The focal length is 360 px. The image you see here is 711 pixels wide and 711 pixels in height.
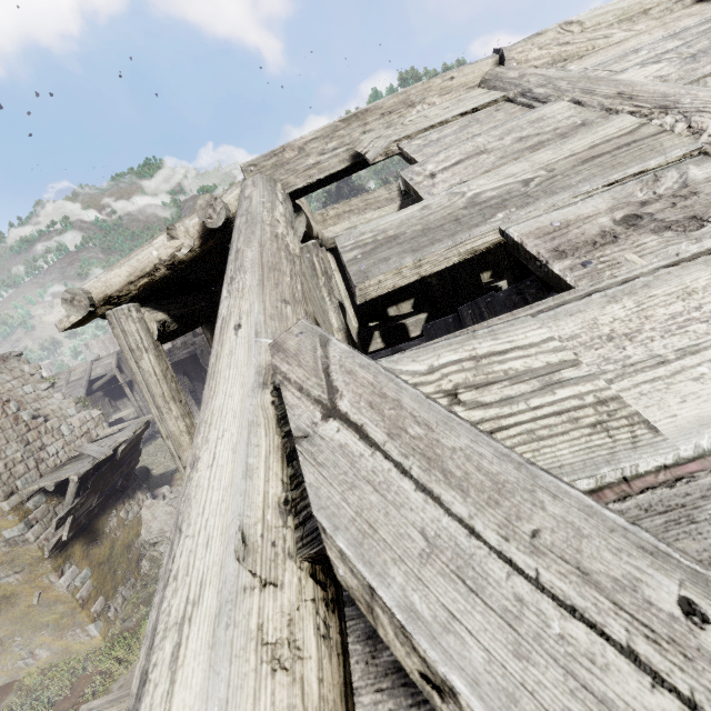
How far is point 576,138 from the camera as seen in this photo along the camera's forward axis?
6.62 ft

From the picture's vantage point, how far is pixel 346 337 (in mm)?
3938

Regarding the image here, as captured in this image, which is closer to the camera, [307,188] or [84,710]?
[307,188]

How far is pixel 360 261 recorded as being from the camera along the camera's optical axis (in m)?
1.96

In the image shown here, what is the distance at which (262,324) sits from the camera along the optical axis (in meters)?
1.64

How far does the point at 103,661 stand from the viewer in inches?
453

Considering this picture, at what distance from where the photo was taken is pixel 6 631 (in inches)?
498

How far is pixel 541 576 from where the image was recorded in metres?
0.62

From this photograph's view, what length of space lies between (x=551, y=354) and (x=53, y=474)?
56.4 ft

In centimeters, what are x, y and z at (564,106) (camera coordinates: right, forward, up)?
(138, 235, 165)

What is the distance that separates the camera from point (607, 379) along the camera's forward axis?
101 centimetres

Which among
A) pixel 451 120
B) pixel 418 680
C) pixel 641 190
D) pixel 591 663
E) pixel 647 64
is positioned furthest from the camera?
pixel 451 120

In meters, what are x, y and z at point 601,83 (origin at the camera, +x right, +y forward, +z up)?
(1.55, 2.24, 1.71)

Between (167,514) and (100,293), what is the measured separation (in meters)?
17.8

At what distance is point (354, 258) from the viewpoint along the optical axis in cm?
200

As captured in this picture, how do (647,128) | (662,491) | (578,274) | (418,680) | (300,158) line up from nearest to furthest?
(418,680), (662,491), (578,274), (647,128), (300,158)

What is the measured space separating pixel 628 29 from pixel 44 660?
868 inches

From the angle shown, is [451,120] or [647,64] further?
[451,120]

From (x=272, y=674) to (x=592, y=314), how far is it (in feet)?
4.35

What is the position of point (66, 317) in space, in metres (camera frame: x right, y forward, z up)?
(-3.79, 4.66, 0.50)

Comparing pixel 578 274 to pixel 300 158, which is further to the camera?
pixel 300 158

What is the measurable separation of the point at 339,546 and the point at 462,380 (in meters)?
0.66

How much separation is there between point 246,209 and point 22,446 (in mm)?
15683
